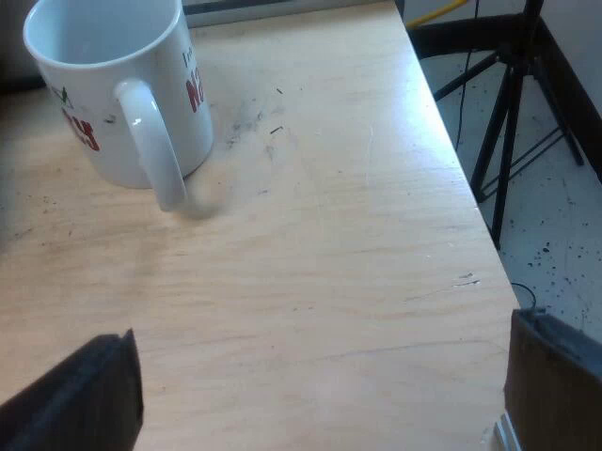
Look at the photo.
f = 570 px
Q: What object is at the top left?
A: Mug
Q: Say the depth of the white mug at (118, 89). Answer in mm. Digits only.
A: 288
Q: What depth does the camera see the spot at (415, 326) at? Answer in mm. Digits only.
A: 298
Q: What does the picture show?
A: It shows a wooden tabletop with a printed white mug on it, seen from between two dark gripper fingers.
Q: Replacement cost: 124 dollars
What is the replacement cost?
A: 124 dollars
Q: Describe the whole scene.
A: A white mug with red lettering stands on a light wooden tabletop, with its handle facing the camera. Two dark gripper fingers show at the lower corners. To the right, past the table's edge, a black stand with legs rests on a grey, speckled floor.
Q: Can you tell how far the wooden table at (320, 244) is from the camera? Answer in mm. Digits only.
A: 329
